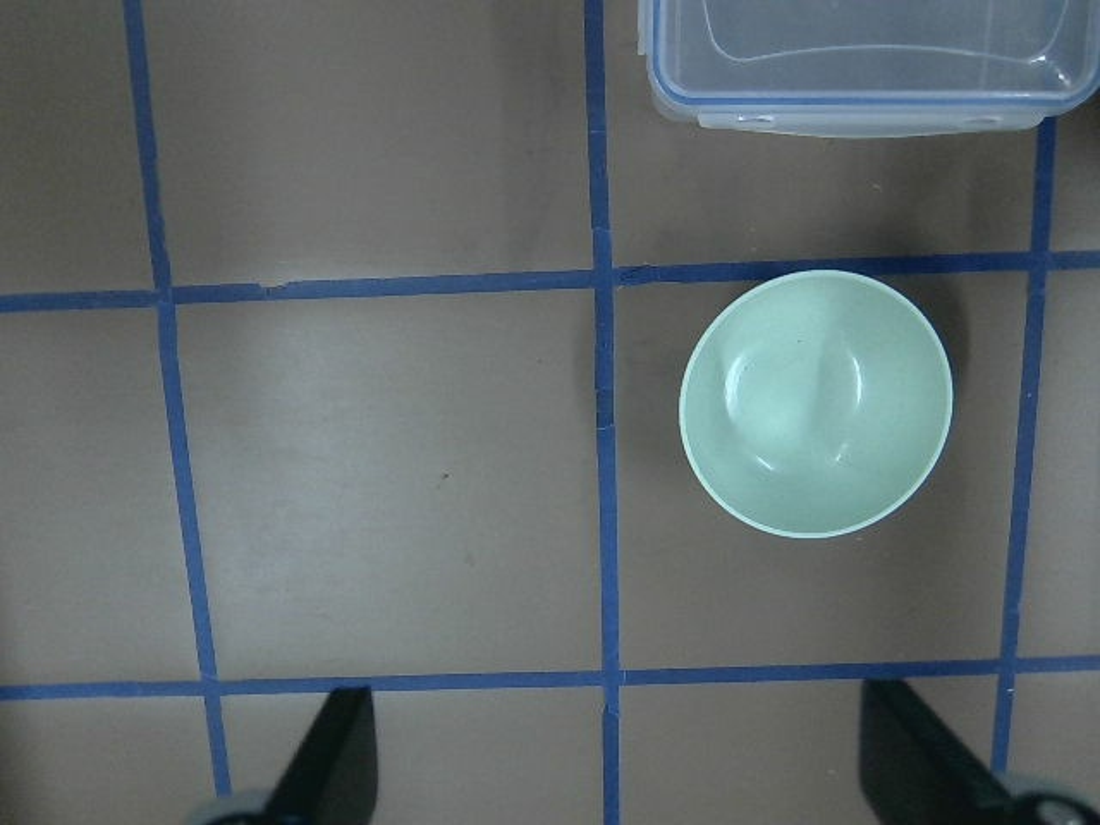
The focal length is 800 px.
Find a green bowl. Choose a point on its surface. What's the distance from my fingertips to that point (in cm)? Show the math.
Where the fingertips would meet: pixel (612, 700), depth ≈ 16.0 cm
Green bowl: pixel (815, 394), depth ≈ 44.6 cm
Ahead = object depth - fingertip depth = 44.6 - 16.0 = 28.6 cm
Right of the fingertips ≈ 13.4 cm
Down from the fingertips ≈ -6.8 cm
Straight-line distance = sqrt(ahead^2 + right^2 + down^2) = sqrt(28.6^2 + 13.4^2 + (-6.8)^2) = 32.3 cm
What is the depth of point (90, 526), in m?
0.471
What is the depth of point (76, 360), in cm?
45.3
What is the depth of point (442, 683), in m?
0.486
